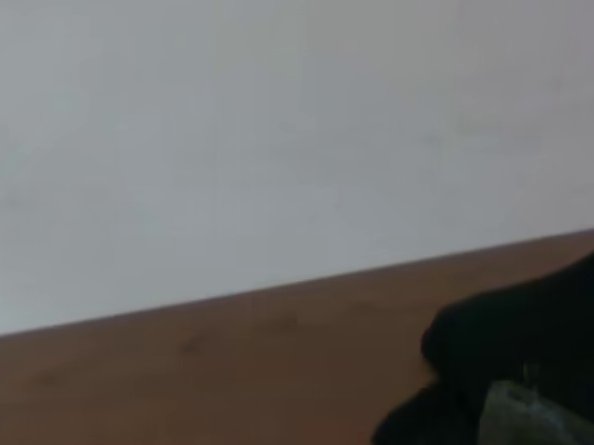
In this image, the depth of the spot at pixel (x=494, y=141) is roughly 0.659 m.
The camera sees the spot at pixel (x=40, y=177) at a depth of 0.573 m.
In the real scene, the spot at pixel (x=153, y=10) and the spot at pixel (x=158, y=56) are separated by 0.041 m, point to point.
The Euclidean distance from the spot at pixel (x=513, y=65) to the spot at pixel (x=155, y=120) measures 0.346 m.
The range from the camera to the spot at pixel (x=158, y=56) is 0.563 m.
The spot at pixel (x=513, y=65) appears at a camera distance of 0.638 m.
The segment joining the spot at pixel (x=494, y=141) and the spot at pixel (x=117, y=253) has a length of 0.393 m.
